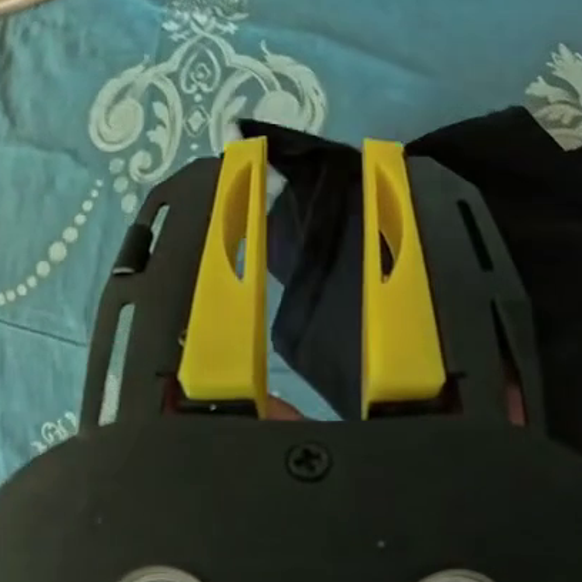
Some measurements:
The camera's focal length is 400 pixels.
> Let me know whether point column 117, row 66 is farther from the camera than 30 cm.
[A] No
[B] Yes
[B] Yes
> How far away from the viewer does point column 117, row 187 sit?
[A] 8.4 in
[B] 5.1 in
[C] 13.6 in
[C] 13.6 in
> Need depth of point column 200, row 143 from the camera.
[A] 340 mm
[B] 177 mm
[A] 340 mm
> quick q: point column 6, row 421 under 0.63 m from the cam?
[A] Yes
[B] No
[A] Yes
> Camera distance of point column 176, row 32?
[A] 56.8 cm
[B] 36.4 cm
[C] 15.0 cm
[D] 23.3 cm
[B] 36.4 cm
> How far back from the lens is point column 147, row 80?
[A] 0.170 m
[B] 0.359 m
[B] 0.359 m
